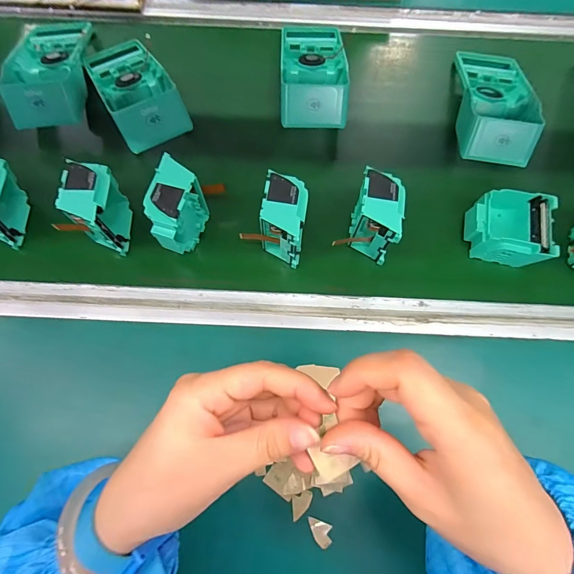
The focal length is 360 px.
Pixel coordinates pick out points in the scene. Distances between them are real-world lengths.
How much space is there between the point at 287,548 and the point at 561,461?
0.865 feet

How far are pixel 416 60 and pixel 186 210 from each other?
0.396m

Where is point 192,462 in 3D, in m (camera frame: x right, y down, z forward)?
(-0.046, 0.085, 0.175)

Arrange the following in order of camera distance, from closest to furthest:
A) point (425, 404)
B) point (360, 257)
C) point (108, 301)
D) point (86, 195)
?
point (425, 404) < point (86, 195) < point (108, 301) < point (360, 257)

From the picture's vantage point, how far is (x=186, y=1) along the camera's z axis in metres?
0.531

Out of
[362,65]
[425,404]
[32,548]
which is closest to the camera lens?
[425,404]

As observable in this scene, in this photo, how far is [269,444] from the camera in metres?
0.178

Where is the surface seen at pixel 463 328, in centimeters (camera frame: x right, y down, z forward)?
(18.3, 4.3, 37.4)

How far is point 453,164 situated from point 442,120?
6.8 cm

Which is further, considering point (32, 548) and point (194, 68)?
point (194, 68)

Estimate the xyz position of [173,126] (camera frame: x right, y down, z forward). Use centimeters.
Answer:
(-13.3, -18.8, 42.0)

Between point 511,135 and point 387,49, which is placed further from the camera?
point 387,49

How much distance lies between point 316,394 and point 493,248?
11.79 inches

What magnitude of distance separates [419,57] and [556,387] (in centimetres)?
45.2

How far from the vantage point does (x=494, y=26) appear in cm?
52.2

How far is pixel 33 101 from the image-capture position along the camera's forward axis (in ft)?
1.352

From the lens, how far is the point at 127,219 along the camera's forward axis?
0.407m

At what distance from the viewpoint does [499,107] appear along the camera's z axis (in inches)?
17.70

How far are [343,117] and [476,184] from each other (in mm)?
181

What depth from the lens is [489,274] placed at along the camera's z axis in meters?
0.404

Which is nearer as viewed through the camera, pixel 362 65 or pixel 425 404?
pixel 425 404

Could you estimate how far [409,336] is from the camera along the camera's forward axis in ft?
1.235

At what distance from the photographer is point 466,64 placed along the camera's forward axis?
47.5 cm
